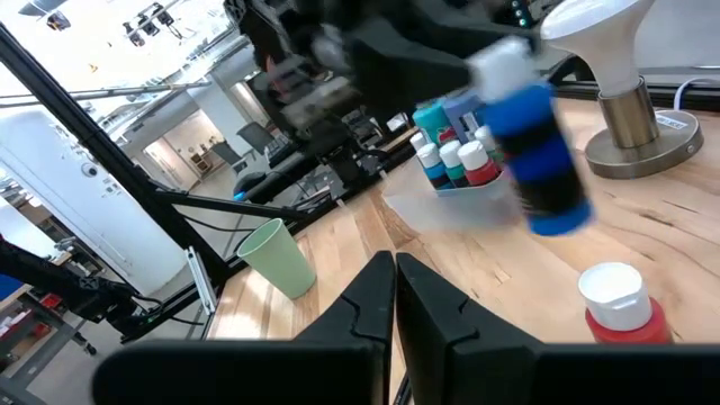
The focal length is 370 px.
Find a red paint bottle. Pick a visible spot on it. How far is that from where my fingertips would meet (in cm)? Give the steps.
Where the fingertips would meet: pixel (396, 266), depth ≈ 10.9 cm
Red paint bottle: pixel (480, 169), depth ≈ 39.2 cm
Ahead = object depth - fingertip depth = 39.2 - 10.9 = 28.3 cm
Right of the fingertips ≈ 11.8 cm
Down from the fingertips ≈ -5.6 cm
Straight-line distance = sqrt(ahead^2 + right^2 + down^2) = sqrt(28.3^2 + 11.8^2 + (-5.6)^2) = 31.2 cm
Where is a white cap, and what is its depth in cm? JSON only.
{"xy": [611, 285], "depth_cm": 17.5}
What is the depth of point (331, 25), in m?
0.243
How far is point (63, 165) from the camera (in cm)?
341.4
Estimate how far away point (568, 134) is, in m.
0.498
